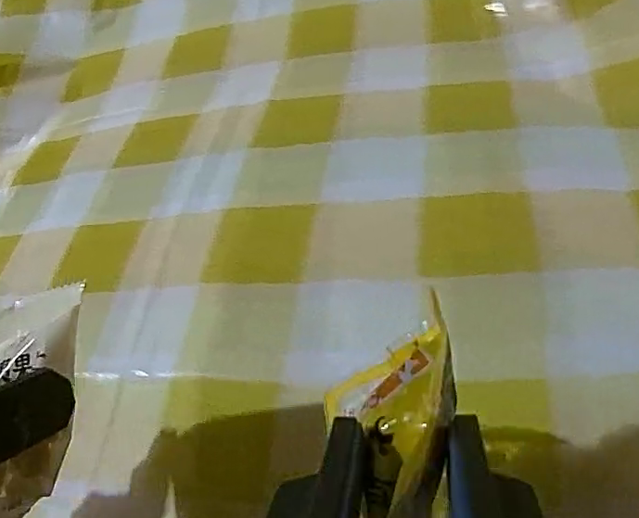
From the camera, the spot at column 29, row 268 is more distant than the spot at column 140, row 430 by 4.0 in.
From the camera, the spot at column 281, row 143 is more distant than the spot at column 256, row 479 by 5.7 in.
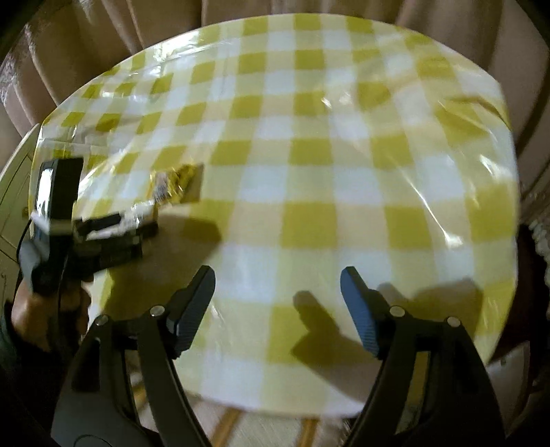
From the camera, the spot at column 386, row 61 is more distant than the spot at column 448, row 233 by 2.4 in.
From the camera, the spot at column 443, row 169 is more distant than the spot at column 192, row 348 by 1.1 in.
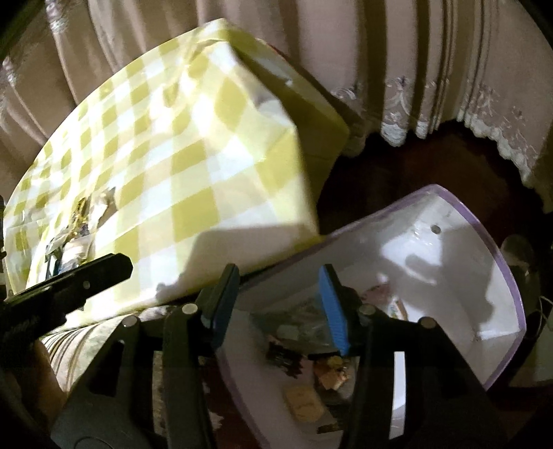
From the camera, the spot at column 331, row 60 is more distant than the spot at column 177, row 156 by 9.0 in.
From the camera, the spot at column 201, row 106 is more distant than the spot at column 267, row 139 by 2.1 in.
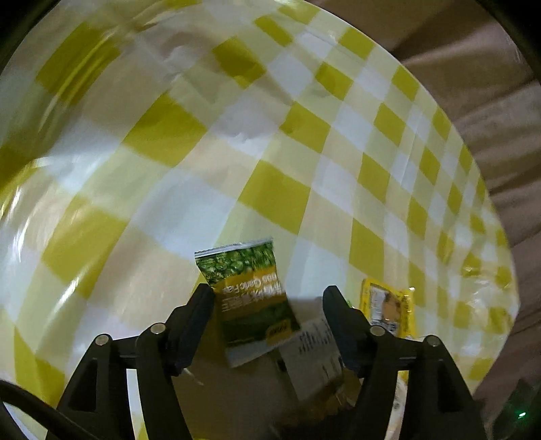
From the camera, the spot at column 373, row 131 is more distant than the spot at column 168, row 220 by 4.8 in.
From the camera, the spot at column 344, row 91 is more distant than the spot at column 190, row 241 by 4.2 in.
